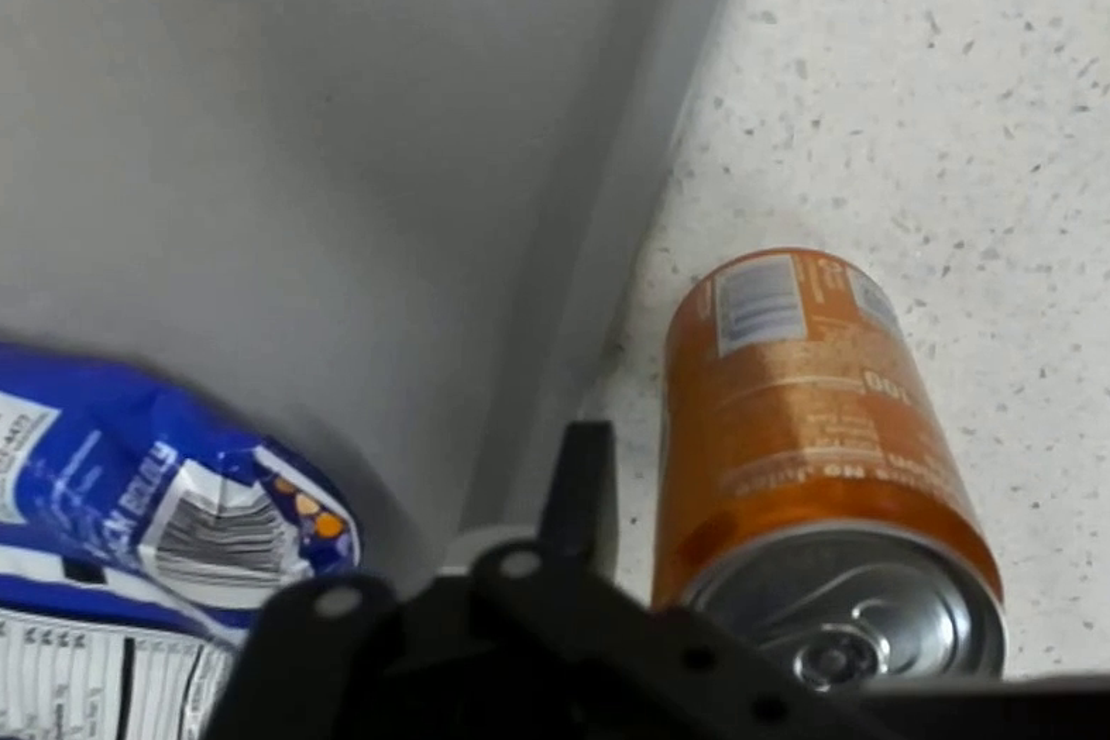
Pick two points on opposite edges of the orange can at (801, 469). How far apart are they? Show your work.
Physical size ≈ 4.9 cm
Edge pixels: (660, 480), (954, 458)
Size in the image = √((954 − 660)² + (480 − 458)²) = 295 px
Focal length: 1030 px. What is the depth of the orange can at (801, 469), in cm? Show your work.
Depth = focal length × physical size ÷ size in the image = 1030 × 4.9 ÷ 295 = 17.1 cm
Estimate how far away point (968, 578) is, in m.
0.151
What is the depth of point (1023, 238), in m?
0.232
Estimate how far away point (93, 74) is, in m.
0.212
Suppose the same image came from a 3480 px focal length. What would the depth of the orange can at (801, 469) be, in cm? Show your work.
Depth = focal length × physical size ÷ size in the image = 3480 × 4.9 ÷ 295 = 57.8 cm
